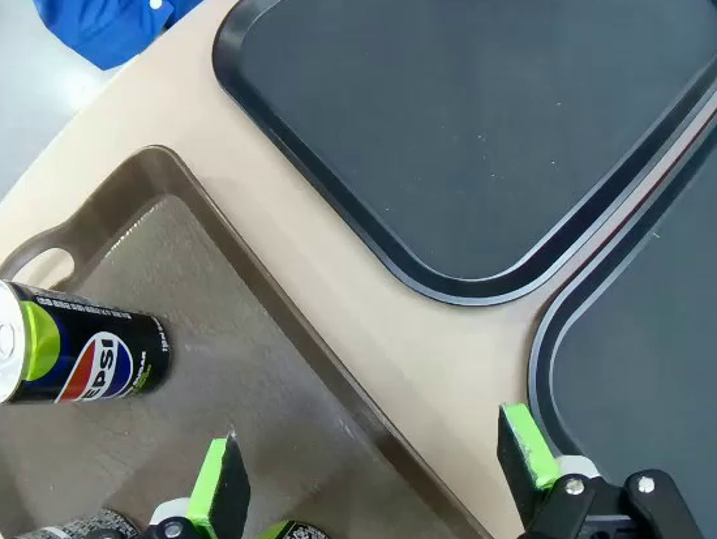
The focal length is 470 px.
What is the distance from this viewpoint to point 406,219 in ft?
0.81

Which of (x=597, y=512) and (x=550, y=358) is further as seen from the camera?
(x=550, y=358)

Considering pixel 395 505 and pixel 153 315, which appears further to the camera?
pixel 153 315

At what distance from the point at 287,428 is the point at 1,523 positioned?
0.24 m

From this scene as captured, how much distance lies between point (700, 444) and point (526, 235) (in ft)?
0.53

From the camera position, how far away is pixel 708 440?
0.675ft

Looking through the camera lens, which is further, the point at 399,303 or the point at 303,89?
the point at 303,89

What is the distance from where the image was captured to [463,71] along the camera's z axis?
25.8cm

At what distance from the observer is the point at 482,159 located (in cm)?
24.8

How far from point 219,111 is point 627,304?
0.27m

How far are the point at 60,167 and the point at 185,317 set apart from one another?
0.526 feet

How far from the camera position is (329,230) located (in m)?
0.26

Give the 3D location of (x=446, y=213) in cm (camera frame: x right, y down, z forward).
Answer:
(4.7, -3.0, 24.6)

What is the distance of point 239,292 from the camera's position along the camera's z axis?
255 millimetres

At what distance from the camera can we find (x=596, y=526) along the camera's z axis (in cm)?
8.0

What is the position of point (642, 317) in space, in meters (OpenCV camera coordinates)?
(0.153, 0.025, 0.223)

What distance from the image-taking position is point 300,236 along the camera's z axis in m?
0.26

